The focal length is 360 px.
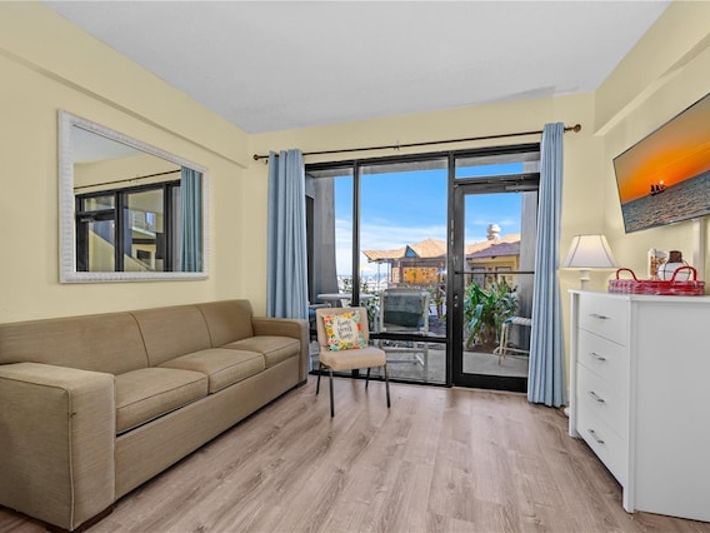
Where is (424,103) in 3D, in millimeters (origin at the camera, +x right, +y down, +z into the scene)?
(650, -1517, 3299)

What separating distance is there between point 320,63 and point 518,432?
3.06 meters

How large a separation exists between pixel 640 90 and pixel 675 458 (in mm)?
2238

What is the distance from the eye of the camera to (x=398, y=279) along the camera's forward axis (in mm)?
3768

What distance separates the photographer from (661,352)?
63.7 inches

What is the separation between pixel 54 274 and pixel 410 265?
2824 millimetres

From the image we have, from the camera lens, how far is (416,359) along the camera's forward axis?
373 cm

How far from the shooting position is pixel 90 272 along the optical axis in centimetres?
246

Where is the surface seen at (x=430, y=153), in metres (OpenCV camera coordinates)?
(0.75, -1.12, 3.50)

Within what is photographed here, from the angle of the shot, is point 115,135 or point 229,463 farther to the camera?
point 115,135

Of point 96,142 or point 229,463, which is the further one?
point 96,142

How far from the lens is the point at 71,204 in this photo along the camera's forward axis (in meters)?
2.35

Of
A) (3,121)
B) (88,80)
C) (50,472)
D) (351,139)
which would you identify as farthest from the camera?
(351,139)

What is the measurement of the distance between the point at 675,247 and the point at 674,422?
1.05 m

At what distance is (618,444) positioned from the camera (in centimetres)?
178

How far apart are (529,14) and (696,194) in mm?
1393

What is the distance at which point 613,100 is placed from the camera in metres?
2.70

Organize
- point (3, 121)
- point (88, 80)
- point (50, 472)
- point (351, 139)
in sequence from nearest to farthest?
point (50, 472)
point (3, 121)
point (88, 80)
point (351, 139)

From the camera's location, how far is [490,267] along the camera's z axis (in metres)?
3.41

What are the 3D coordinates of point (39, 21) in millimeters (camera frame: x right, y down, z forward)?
(-1827, -1418, 2132)

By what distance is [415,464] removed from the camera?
81.9 inches

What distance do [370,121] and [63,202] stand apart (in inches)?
105

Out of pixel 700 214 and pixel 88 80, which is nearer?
pixel 700 214
